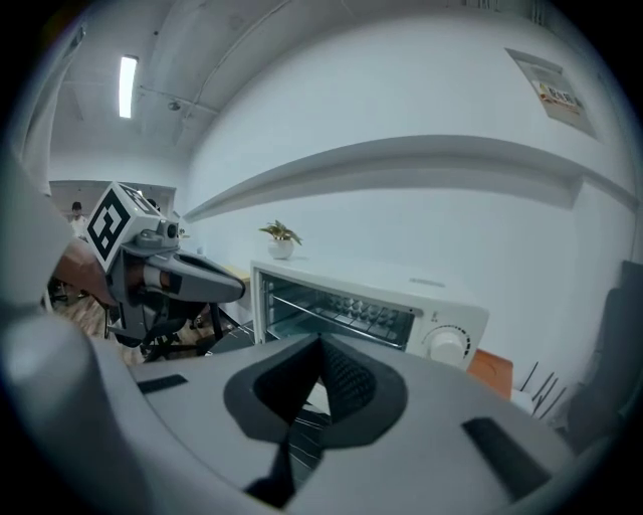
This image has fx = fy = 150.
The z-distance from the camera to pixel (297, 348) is 8.2 centimeters.
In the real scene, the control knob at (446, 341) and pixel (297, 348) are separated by 14.9 centimeters, point to point.
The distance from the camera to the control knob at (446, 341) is 11.8 centimeters.
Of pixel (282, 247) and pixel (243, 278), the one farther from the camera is pixel (243, 278).
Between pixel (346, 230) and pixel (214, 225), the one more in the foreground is pixel (346, 230).
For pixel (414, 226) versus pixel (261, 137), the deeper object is pixel (261, 137).
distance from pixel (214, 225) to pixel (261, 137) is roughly 135.2 centimeters
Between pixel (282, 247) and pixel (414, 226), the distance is 57.8 centimeters.
